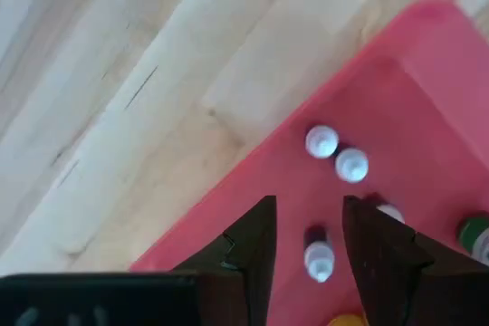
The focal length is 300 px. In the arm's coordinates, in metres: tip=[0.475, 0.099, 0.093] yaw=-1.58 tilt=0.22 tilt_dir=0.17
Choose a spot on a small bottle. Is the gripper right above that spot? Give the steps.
Small bottle: pixel (321, 139)
Spot straight below the gripper: (308, 169)
Gap right in the picture ≈ 0.006 m
Gap up in the picture ≈ 0.023 m
Picture right, in the arm's axes = (cos(yaw), sin(yaw)) = (cos(-1.58), sin(-1.58)) = (-0.009, -1.000)
Picture up, in the arm's axes = (-sin(yaw), cos(yaw)) = (1.000, -0.009)
Move = gap right * picture right + gap up * picture up = 0.006 * (-0.009, -1.000) + 0.023 * (1.000, -0.009) = (0.023, -0.006) m
Target = tip + move = (0.475, 0.099) + (0.023, -0.006) = (0.498, 0.093) m
Distance to move = sqrt(0.023^2 + (-0.006)^2) = 0.024 m
Lined up (within 0.02 m)? 0.024 >= 0.02, so no
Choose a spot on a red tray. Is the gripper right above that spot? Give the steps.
Red tray: pixel (425, 102)
Spot straight below the gripper: (308, 169)
Gap right in the picture ≈ 0.078 m
Gap up in the picture ≈ 0.045 m
Picture right, in the arm's axes = (cos(yaw), sin(yaw)) = (cos(-1.58), sin(-1.58)) = (-0.009, -1.000)
Picture up, in the arm's axes = (-sin(yaw), cos(yaw)) = (1.000, -0.009)
Move = gap right * picture right + gap up * picture up = 0.078 * (-0.009, -1.000) + 0.045 * (1.000, -0.009) = (0.044, -0.078) m
Target = tip + move = (0.475, 0.099) + (0.044, -0.078) = (0.519, 0.021) m
Distance to move = sqrt(0.044^2 + (-0.078)^2) = 0.090 m
Lined up (within 0.02 m)? 0.090 >= 0.02, so no
